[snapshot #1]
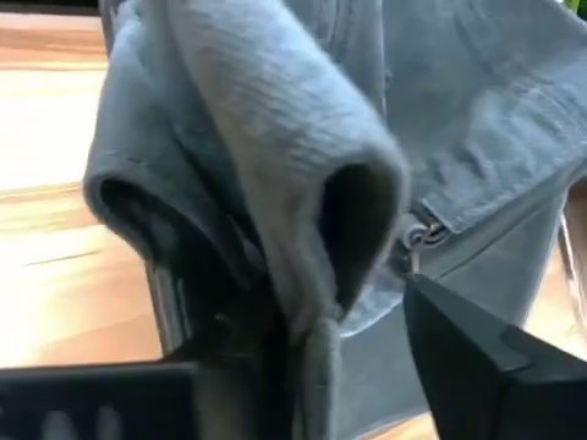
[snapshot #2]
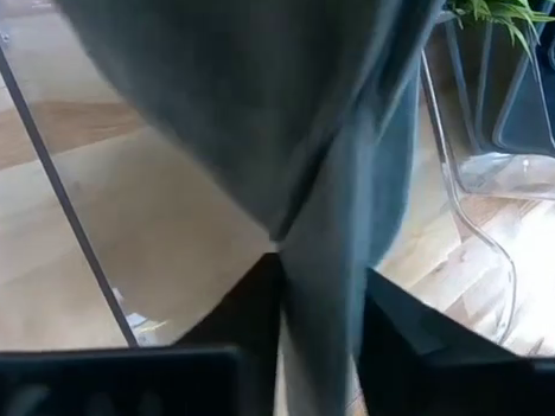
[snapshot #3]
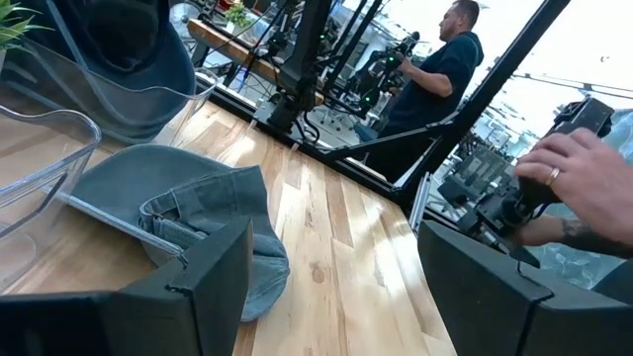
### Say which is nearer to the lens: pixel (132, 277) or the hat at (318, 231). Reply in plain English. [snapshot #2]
The hat at (318, 231), it seems.

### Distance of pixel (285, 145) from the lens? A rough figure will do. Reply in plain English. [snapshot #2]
The camera is 95 millimeters from pixel (285, 145).

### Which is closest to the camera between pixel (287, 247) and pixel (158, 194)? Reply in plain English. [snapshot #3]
Pretty sure it's pixel (158, 194).

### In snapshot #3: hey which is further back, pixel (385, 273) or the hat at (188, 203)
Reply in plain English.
Probably pixel (385, 273).

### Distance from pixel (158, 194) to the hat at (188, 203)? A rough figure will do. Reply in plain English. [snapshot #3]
It comes to 35 millimeters.

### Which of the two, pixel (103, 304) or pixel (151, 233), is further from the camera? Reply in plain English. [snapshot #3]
My answer is pixel (151, 233).

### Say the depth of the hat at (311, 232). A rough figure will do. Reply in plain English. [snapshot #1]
71 millimeters or so.

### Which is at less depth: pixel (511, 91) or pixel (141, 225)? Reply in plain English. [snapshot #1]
It's pixel (141, 225).

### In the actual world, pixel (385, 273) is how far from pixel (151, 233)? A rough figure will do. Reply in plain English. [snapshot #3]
It comes to 342 millimeters.

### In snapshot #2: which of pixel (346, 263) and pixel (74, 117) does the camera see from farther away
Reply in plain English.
It's pixel (74, 117).

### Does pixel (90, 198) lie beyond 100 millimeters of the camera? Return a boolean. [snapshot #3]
true

